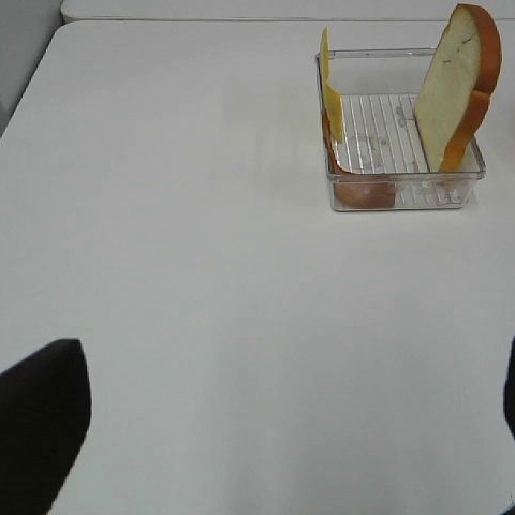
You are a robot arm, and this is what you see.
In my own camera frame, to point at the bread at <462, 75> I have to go up.
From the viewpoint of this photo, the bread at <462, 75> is 44.7 cm away.
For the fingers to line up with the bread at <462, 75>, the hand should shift 14.4 cm to the right.
